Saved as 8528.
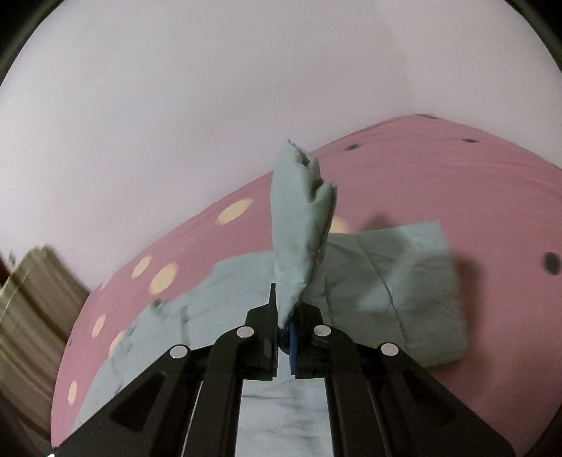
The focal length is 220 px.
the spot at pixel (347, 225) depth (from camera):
33 centimetres
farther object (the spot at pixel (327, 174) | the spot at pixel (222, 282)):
The spot at pixel (327, 174)
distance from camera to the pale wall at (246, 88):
52 centimetres
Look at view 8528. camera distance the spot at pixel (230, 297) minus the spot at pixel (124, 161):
-25 centimetres
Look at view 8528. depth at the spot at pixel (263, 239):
40 centimetres
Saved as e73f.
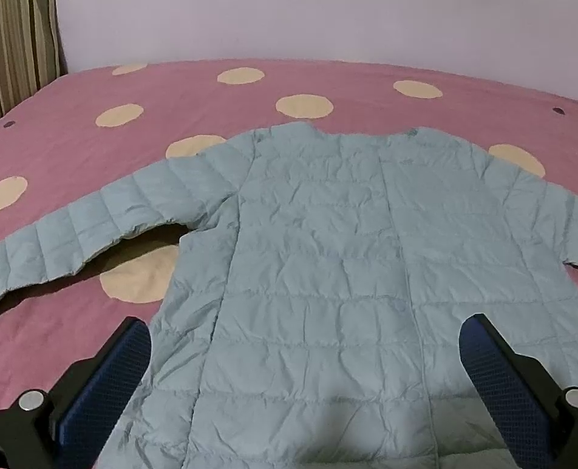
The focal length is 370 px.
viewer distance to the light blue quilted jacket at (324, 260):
37 centimetres
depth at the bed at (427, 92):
73 centimetres
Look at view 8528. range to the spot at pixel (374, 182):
38 centimetres
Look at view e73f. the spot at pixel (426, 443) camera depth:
22 centimetres
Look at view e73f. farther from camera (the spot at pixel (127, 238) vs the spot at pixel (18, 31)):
The spot at pixel (18, 31)
